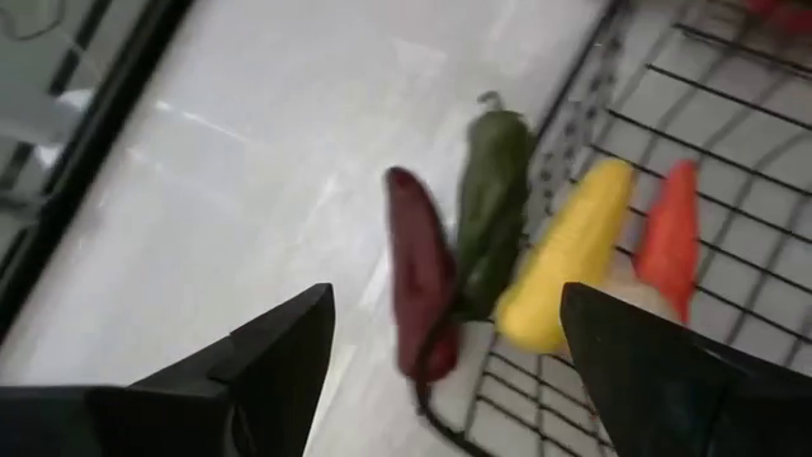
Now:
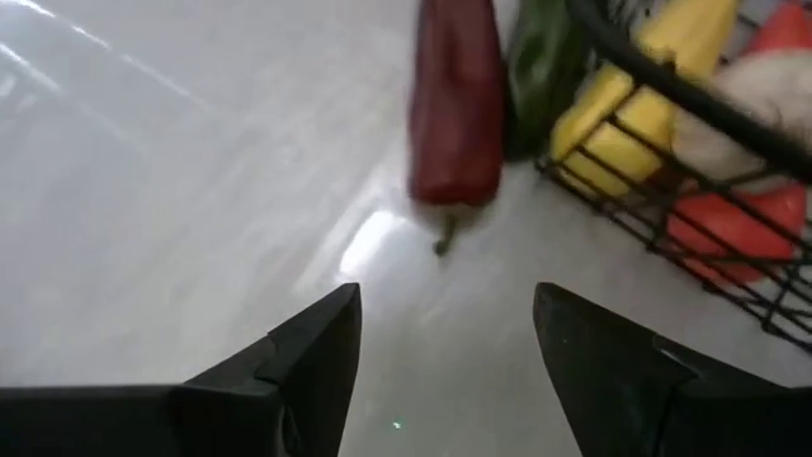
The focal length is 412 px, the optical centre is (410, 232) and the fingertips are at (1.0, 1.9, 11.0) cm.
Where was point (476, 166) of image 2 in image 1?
[435, 353]
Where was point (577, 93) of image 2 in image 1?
[510, 278]
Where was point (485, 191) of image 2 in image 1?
[444, 369]
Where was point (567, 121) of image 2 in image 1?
[503, 301]
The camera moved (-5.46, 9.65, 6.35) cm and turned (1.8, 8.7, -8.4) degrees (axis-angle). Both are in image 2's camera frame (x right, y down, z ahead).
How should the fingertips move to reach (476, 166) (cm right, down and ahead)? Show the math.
In image 1: (435, 353)
Lens distortion: small
Corrected for the turn = (435, 353) rotated by (-1.8, -8.7, 8.4) degrees = (353, 366)
Parallax in y = 366 - 166 = 200 px
Pixels from centre = 366 - 232 = 134 px
Depth = (focal length · move down - pixels from centre · move ahead) / parallax = (412 · 9.65 - 134 · 6.35) / 200 = (3975.8 - 850.9) / 200 = 3124.9 / 200 = 15.6 cm
Right of the camera = (x - centre x) · depth / focal length = (476 - 410) · 15.6 / 412 = 2.5 cm
Down from the camera = (y - centre y) · depth / focal length = (166 - 232) · 15.6 / 412 = -2.5 cm
Offset = (right, down, depth) - fingertips = (2.5, -2.5, 15.6) - (1.0, 1.9, 11.0) = (1.5, -4.4, 4.6) cm
Between the fingers? no
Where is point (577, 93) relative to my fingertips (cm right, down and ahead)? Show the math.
In image 1: (510, 278)
Lens distortion: small
Corrected for the turn = (510, 278) rotated by (-1.8, -8.7, 8.4) degrees = (438, 299)
Parallax in y = 299 - 93 = 206 px
Pixels from centre = 299 - 232 = 67 px
Depth = (focal length · move down - pixels from centre · move ahead) / parallax = (412 · 9.65 - 67 · 6.35) / 206 = (3975.8 - 425.45) / 206 = 3550.35 / 206 = 17.2 cm
Right of the camera = (x - centre x) · depth / focal length = (577 - 410) · 17.2 / 412 = 7.0 cm
Down from the camera = (y - centre y) · depth / focal length = (93 - 232) · 17.2 / 412 = -5.8 cm
Offset = (right, down, depth) - fingertips = (7.0, -5.8, 17.2) - (1.0, 1.9, 11.0) = (6.0, -7.7, 6.2) cm
Between the fingers? no
